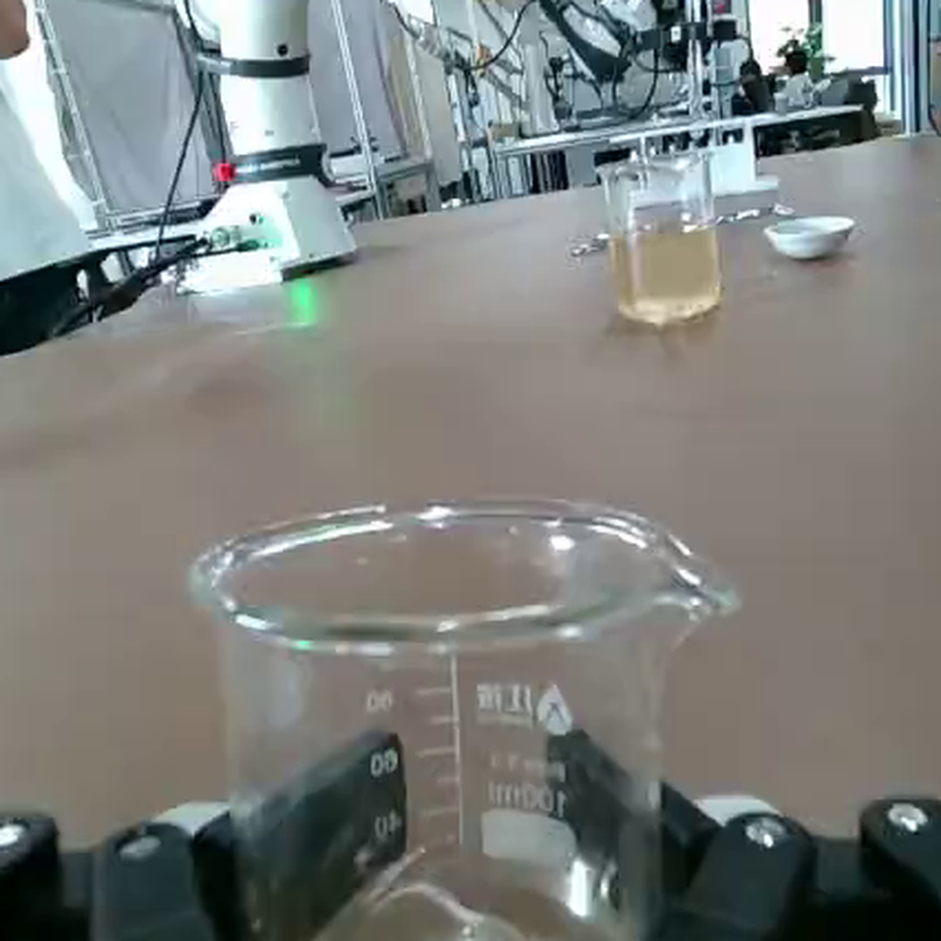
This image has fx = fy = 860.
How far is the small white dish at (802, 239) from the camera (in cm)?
63.9
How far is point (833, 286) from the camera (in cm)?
58.2
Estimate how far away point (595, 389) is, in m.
0.447
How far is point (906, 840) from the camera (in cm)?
9.3
